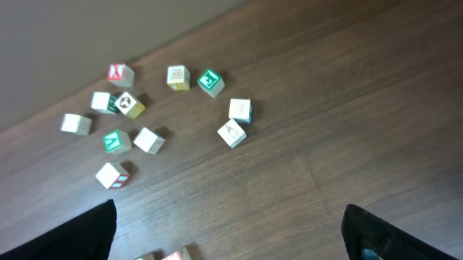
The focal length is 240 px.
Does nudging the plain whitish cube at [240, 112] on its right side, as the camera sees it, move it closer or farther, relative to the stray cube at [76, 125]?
closer

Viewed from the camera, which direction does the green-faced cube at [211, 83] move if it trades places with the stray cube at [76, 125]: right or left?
left

